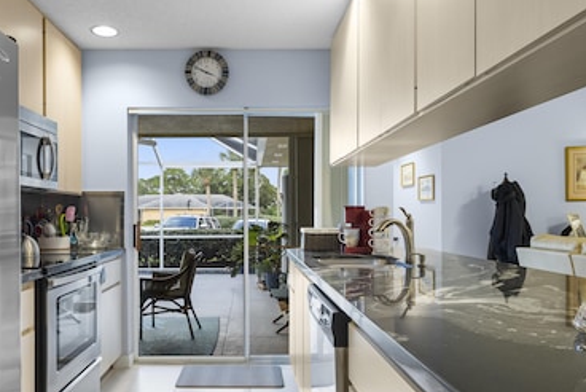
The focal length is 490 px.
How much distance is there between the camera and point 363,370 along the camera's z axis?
1300 mm

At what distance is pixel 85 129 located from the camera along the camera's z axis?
3718mm

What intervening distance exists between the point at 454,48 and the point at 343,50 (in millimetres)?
1790

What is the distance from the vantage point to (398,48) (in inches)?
79.2

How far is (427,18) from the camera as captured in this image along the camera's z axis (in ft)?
5.56

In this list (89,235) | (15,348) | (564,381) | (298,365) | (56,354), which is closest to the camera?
(564,381)

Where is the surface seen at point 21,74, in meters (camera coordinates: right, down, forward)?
(-1.48, -0.66, 2.58)

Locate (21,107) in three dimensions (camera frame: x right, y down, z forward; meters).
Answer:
(-1.47, -0.48, 2.55)

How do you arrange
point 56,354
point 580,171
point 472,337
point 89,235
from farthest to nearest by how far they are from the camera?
point 580,171, point 89,235, point 56,354, point 472,337

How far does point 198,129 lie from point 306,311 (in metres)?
2.26

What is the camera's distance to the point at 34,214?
127 inches

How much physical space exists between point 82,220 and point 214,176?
1.20 meters

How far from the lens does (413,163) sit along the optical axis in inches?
193

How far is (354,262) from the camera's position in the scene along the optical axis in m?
2.61

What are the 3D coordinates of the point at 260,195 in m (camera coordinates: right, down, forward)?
(-0.29, 0.00, 4.17)

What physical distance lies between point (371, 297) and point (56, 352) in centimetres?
172

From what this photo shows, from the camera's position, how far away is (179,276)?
4.26 meters

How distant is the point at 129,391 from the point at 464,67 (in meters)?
2.90

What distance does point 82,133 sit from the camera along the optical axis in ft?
12.1

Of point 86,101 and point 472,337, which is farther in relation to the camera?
point 86,101

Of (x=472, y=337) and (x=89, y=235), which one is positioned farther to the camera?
(x=89, y=235)

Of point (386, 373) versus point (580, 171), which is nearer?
point (386, 373)

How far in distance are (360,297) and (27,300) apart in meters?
1.57
